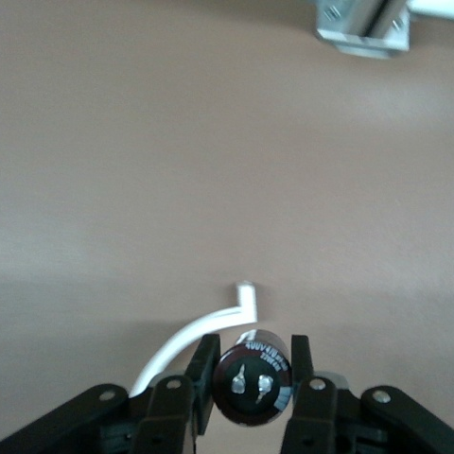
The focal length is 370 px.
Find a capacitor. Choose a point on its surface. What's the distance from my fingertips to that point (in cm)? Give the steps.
Where the fingertips would meet: at (254, 369), depth ≈ 16.4 cm
Capacitor: at (253, 380), depth ≈ 12.8 cm
Ahead = object depth - fingertip depth = 12.8 - 16.4 = -3.6 cm
Right of the fingertips ≈ 0.2 cm
Down from the fingertips ≈ -1.0 cm
Distance = √(ahead² + right² + down²) = √((-3.6)² + 0.2² + (-1.0)²) = 3.7 cm
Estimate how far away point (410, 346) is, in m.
0.283
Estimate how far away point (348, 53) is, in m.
0.314
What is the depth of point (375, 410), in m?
0.104
